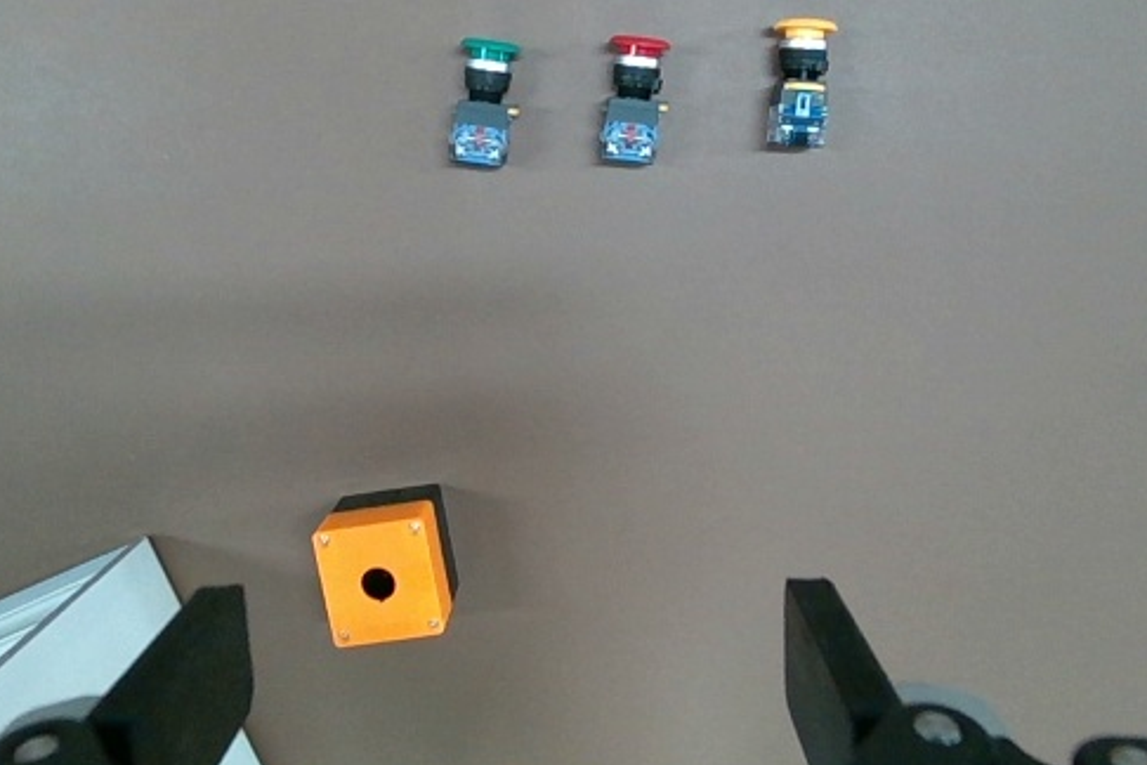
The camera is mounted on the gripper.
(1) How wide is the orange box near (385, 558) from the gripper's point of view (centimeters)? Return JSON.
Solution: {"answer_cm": 8.2}
